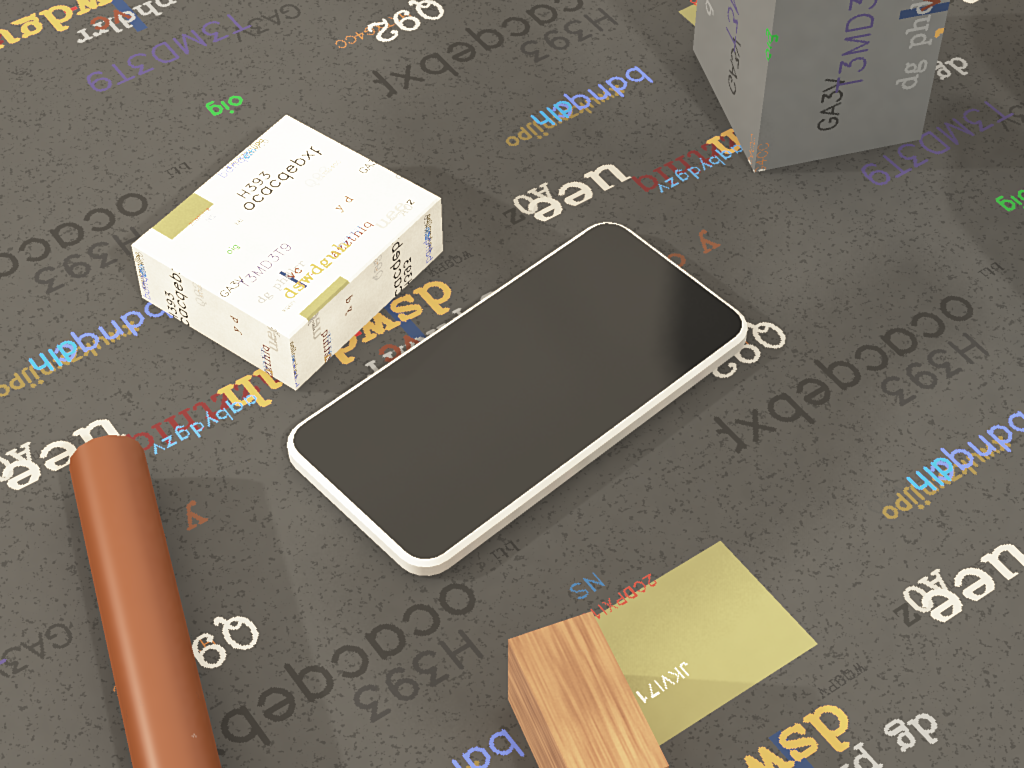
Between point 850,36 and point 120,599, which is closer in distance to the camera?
point 120,599

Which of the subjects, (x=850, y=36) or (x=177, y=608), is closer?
(x=177, y=608)

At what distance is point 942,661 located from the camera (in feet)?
2.119

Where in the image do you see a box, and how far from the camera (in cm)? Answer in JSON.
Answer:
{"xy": [289, 250], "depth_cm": 71.9}

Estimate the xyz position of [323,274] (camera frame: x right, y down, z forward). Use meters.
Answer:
(-0.065, -0.038, 0.712)

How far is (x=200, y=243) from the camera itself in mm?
721

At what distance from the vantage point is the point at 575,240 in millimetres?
751

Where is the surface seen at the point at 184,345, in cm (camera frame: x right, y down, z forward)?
(-11.6, -1.4, 73.0)

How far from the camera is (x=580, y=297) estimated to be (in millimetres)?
733

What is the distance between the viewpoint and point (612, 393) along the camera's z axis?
70.5 cm

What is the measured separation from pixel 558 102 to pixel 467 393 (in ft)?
0.523

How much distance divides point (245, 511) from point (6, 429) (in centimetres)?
9.2

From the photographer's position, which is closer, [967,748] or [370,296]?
[967,748]

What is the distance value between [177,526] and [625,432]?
0.504ft

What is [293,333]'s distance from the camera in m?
0.695

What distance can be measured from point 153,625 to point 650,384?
19.2 cm

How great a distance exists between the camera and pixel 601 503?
2.248 feet

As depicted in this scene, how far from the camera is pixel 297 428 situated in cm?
69.5
